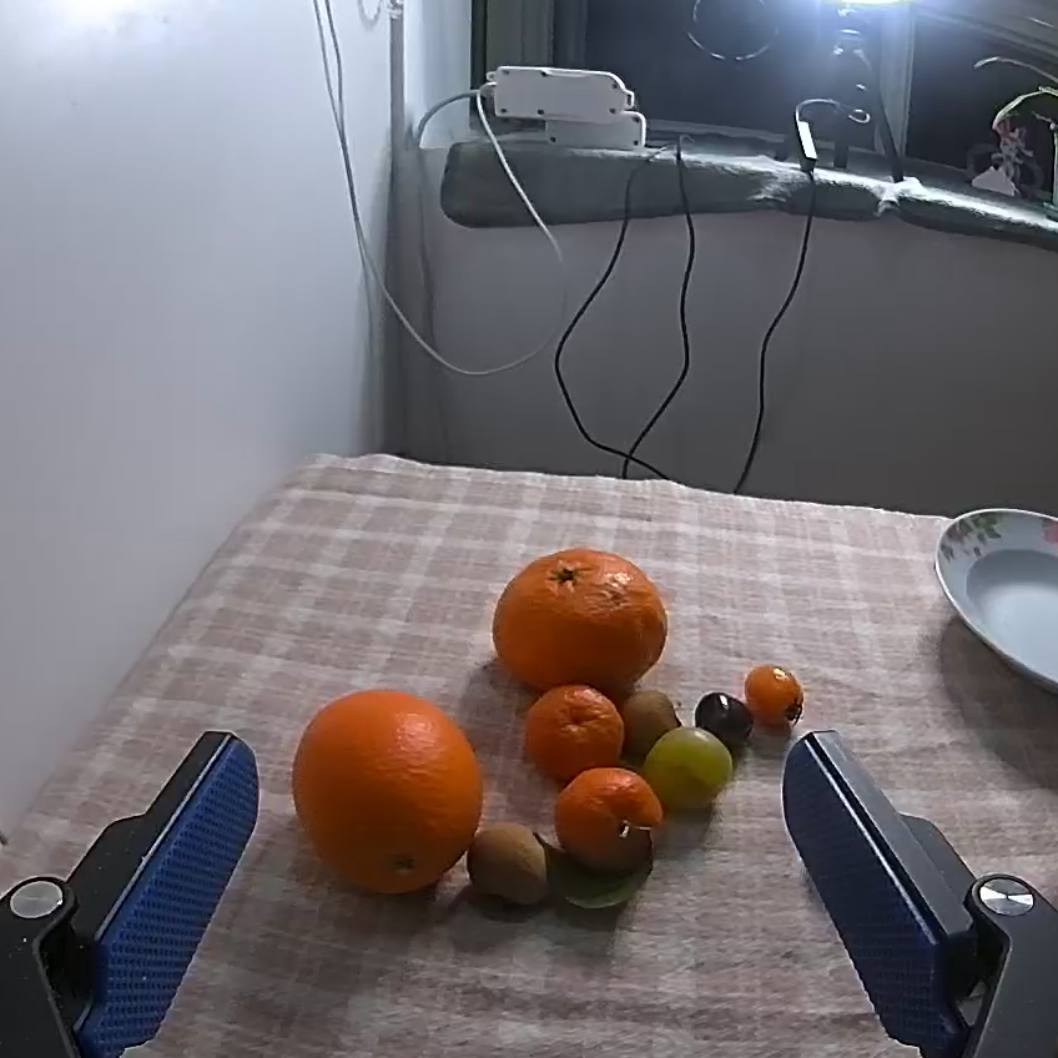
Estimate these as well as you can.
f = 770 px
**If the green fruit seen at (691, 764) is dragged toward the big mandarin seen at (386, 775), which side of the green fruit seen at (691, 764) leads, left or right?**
Left.

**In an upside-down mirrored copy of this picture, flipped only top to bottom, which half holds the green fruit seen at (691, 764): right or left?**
Right.

